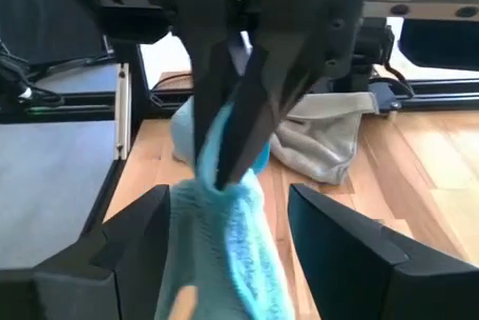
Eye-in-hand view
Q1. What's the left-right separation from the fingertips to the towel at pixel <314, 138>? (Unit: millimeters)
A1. right 159 mm

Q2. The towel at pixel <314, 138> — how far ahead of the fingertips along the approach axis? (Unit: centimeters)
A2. 37.4 cm

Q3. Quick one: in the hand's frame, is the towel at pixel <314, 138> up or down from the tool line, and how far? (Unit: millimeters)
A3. down 117 mm

